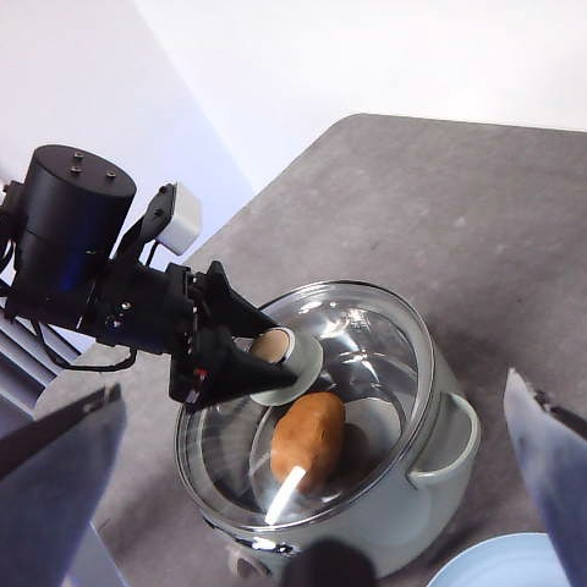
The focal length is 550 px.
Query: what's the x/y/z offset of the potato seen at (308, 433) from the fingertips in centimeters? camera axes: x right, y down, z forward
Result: (-1.0, 9.6, 34.1)
